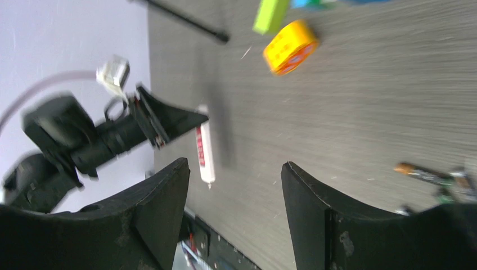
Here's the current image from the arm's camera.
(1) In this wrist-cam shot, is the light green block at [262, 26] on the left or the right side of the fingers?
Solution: right
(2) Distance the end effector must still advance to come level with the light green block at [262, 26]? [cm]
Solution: 24 centimeters
